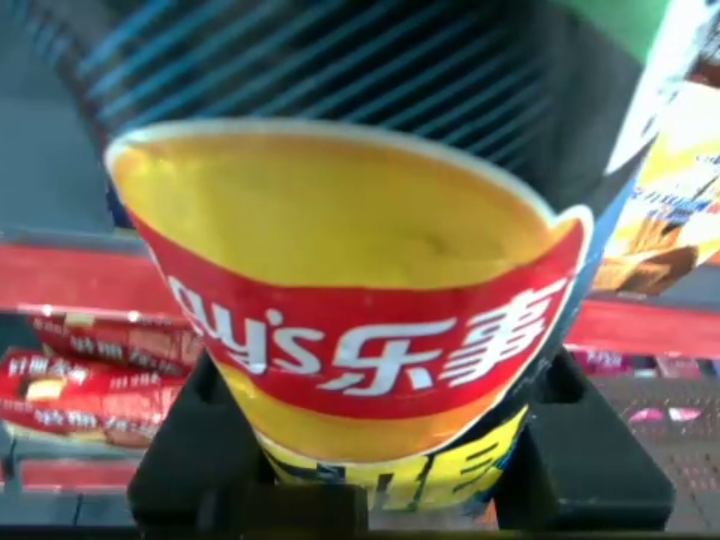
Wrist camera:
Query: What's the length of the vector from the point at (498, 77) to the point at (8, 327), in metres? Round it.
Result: 0.73
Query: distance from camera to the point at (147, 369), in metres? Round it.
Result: 0.54
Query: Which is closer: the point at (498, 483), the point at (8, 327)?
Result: point at (498, 483)
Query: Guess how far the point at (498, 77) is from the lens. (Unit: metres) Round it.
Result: 0.04
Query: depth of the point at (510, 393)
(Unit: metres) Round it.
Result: 0.06
